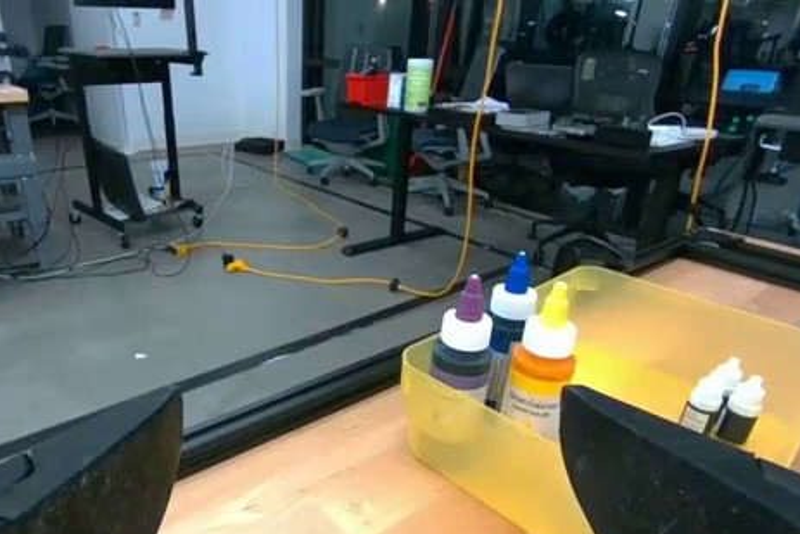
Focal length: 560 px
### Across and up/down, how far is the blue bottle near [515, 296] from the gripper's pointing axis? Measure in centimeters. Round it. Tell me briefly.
The gripper should go 11 cm right and 5 cm down.

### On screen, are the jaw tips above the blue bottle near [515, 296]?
No.

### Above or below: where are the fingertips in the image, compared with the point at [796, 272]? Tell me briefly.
The fingertips appear below the point at [796, 272] in the image.

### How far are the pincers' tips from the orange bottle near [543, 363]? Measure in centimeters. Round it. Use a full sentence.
The orange bottle near [543, 363] lies roughly 22 cm from the fingertips.

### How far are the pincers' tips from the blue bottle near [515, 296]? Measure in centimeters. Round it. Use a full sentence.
The blue bottle near [515, 296] lies roughly 26 cm from the fingertips.

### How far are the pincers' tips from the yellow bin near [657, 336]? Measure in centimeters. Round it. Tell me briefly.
The yellow bin lies roughly 43 cm from the fingertips.

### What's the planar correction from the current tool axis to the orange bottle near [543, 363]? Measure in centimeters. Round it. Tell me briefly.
Shift 11 cm right and 7 cm down.

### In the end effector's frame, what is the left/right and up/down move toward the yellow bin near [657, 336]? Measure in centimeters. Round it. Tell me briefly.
Move 26 cm right and 11 cm down.

